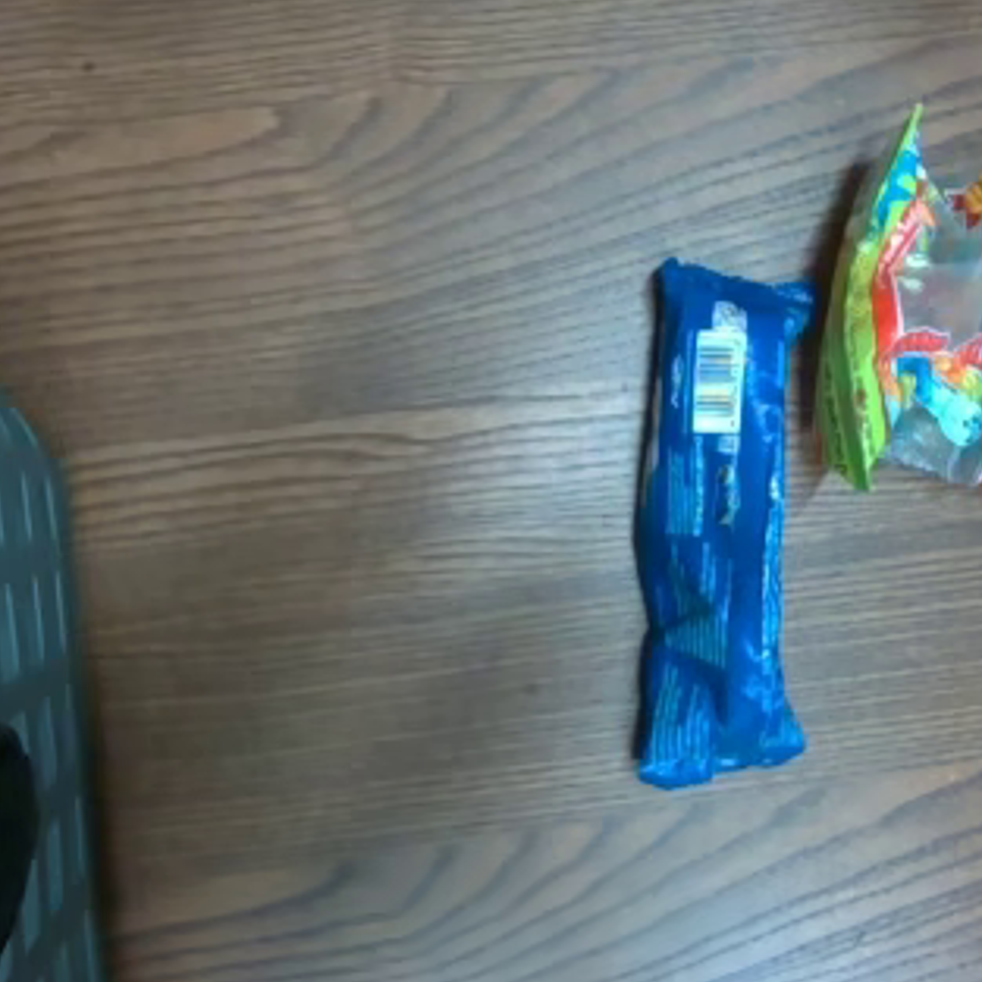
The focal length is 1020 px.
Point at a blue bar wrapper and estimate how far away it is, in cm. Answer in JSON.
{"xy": [723, 729], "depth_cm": 36.7}
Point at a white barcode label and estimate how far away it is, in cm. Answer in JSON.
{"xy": [716, 343], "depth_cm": 37.0}
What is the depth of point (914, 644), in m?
0.394
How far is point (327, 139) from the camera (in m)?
0.394
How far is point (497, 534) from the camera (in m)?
0.388
